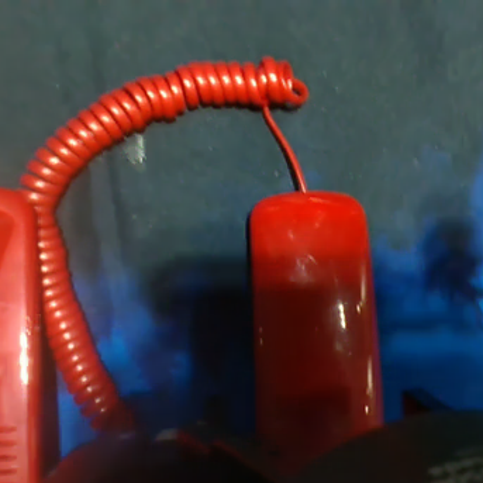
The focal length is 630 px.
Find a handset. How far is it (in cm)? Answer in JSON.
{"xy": [311, 324], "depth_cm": 23.6}
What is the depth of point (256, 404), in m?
0.24
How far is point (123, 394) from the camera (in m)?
0.26
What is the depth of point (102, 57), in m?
0.25
